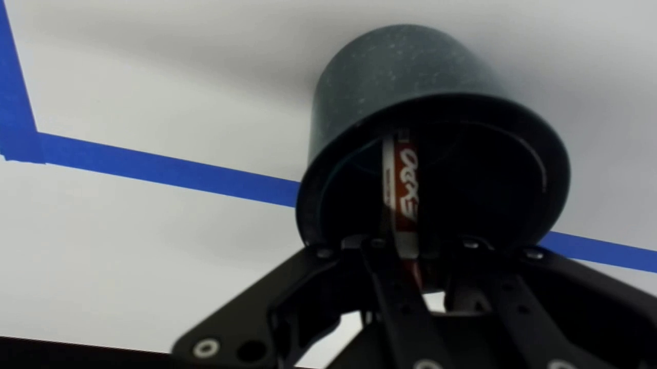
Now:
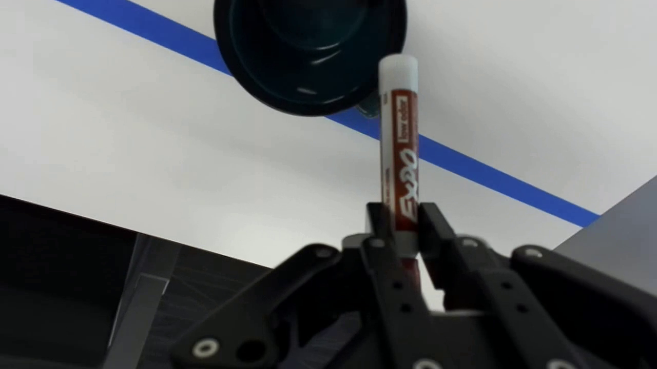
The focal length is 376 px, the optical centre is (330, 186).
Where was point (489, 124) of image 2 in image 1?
[638, 203]
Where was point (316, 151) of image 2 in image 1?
hidden
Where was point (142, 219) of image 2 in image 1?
hidden
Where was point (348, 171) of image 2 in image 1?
hidden
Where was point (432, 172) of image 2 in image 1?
hidden
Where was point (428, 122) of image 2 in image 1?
hidden
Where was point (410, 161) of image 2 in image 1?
moved
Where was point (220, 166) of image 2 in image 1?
hidden
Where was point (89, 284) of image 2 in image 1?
out of view
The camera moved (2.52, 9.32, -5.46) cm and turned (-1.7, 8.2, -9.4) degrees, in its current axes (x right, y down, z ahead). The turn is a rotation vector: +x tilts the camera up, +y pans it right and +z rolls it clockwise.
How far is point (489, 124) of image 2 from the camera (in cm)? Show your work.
In image 1: (638, 203)
Lens distortion: small
Without the rotation = (638, 203) rotated by (1.7, -8.2, 9.4) degrees = (551, 232)
Disparity in y = 232 - 124 = 108 px
Pixels from centre = 232 - 186 = 46 px
Depth = (focal length * move down - pixels from centre * move ahead) / disparity = (376 * 9.32 - 46 * (-5.46)) / 108 = (3504.32 - (-251.16)) / 108 = 3755.48 / 108 = 34.8 cm
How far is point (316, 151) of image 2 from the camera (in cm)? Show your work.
In image 1: hidden, so can't triangulate
Depth: about 36.5 cm
